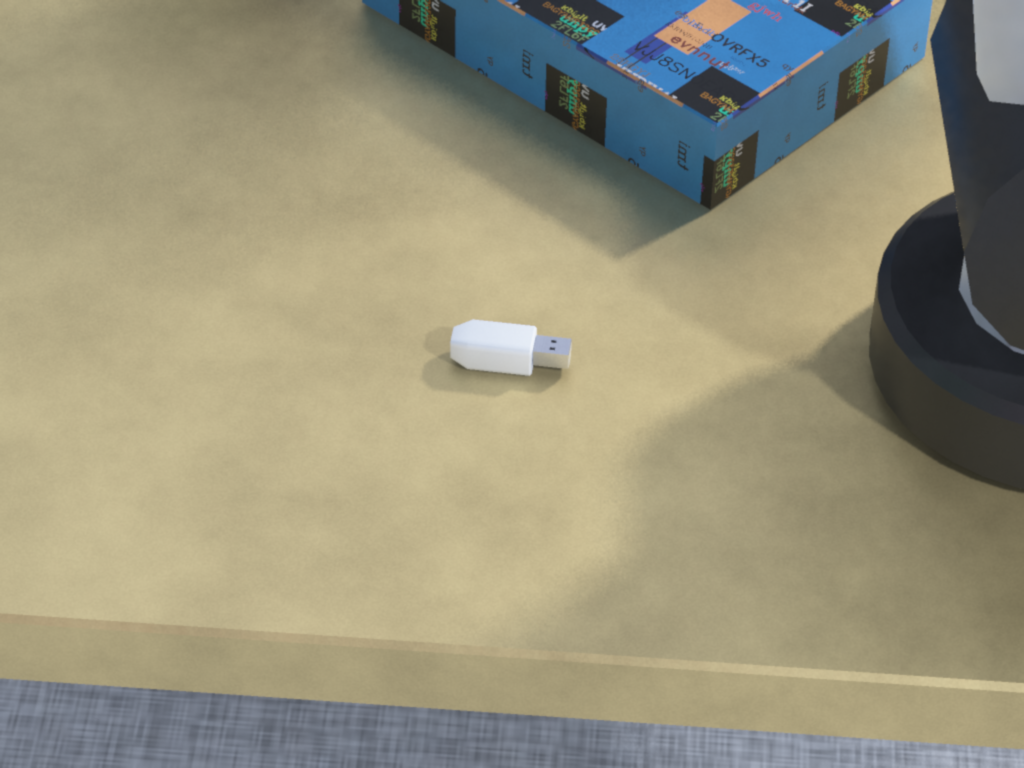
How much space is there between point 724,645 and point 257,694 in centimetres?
14.4

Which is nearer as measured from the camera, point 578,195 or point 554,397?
point 554,397

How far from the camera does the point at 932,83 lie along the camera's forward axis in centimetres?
112.2

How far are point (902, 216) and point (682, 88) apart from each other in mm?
90

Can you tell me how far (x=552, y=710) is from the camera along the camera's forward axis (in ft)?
3.065

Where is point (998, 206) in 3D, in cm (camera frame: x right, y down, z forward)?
(14.3, -5.2, 89.6)

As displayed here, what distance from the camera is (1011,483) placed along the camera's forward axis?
96.6 cm

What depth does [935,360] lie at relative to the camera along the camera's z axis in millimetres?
963

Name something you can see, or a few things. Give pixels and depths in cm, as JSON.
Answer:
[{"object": "plug", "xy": [507, 348], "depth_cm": 99.7}]

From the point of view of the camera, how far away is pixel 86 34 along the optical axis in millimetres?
1134

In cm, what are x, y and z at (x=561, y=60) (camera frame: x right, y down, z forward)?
(1.8, -11.5, 108.3)

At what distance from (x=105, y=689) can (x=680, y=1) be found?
105.0cm

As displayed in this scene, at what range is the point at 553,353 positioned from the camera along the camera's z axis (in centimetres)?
99.9

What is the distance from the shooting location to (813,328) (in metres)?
1.024

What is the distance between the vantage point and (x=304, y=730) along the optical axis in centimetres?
200.6

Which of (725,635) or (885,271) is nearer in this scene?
(725,635)

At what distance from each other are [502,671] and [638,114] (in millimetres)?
236
